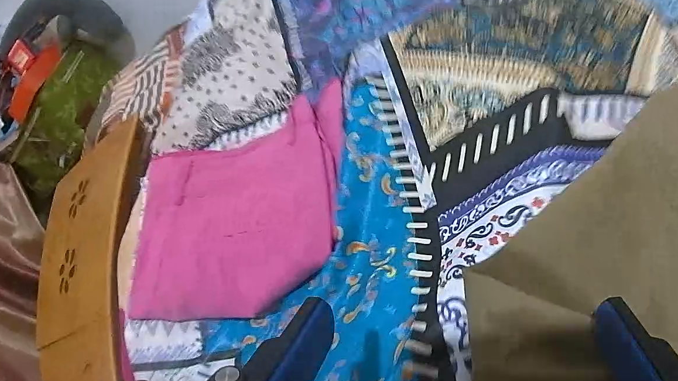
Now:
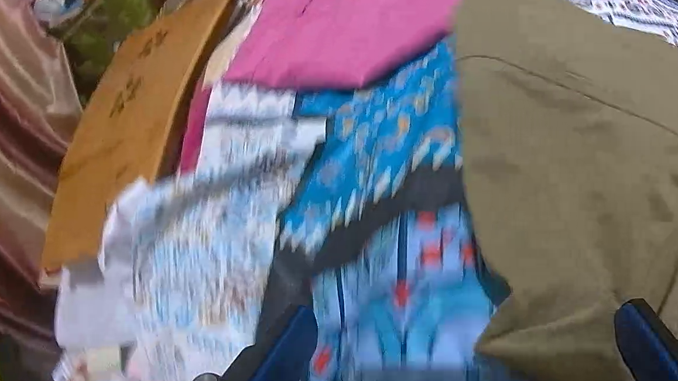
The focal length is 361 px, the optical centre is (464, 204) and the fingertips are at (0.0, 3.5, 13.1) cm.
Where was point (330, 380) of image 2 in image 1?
out of view
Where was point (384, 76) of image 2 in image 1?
[274, 302]
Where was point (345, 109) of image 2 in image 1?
[248, 342]
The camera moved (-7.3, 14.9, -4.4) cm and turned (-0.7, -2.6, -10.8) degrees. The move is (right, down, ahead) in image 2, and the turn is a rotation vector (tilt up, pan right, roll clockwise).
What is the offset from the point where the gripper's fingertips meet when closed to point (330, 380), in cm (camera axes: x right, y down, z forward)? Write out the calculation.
Same point in image 1: out of view, so can't triangulate
Estimated depth ≈ 15.5 cm
Right of the camera ≈ -6.6 cm
Down from the camera ≈ 8.7 cm
From the fingertips = (right, down, depth) - fingertips = (-6.6, 8.7, 15.5) - (0.0, 3.5, 13.1) = (-6.6, 5.2, 2.4) cm
Would the fingertips close on that exact spot? no
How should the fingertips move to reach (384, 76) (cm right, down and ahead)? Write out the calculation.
Same point in image 1: (274, 302)
Lens distortion: too large to triangulate
Estimated depth ≈ 28.2 cm
Right of the camera ≈ -6.6 cm
Down from the camera ≈ -10.6 cm
From the fingertips = (right, down, depth) - fingertips = (-6.6, -10.6, 28.2) - (0.0, 3.5, 13.1) = (-6.6, -14.1, 15.1) cm
Would the fingertips close on that exact spot? no
